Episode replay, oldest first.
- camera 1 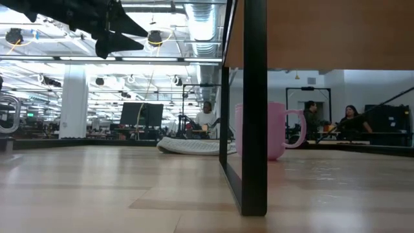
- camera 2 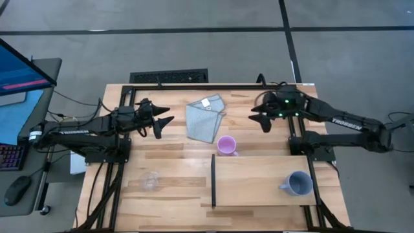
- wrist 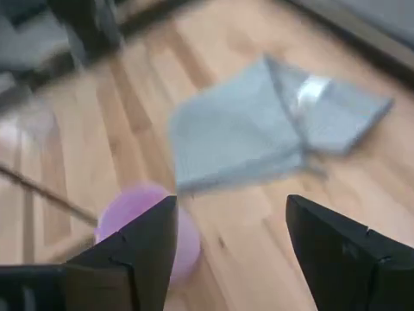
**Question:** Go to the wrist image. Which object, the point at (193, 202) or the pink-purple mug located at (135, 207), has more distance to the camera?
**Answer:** The point at (193, 202) is more distant.

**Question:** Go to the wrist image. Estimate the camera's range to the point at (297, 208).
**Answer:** Close to 9.6 cm.

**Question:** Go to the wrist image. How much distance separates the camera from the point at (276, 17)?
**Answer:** Its depth is about 52.1 cm.

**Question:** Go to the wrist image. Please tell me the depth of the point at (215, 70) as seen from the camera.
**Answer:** Close to 49.5 cm.

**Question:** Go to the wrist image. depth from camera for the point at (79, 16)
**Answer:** I'd estimate 57.8 cm.

